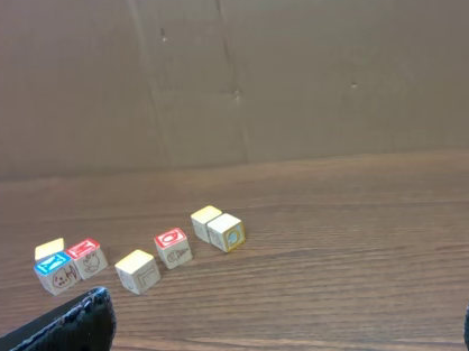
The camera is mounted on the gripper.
the pale block at (227, 231) est. width (mm): 43
straight-line distance the yellow block at (137, 259) to the pale block at (227, 231) (mm): 99
